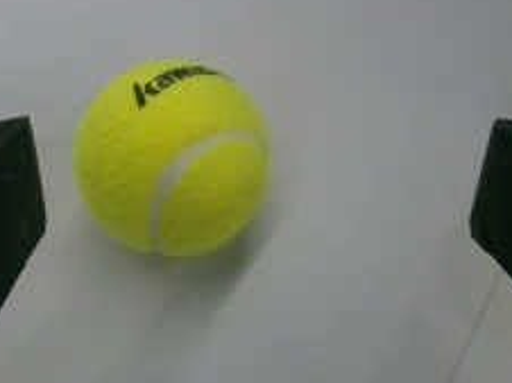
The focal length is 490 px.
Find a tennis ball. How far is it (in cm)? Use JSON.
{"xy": [171, 143], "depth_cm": 14.1}
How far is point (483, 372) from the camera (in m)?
0.179
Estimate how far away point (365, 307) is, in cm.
18.6
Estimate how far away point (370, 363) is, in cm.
17.6
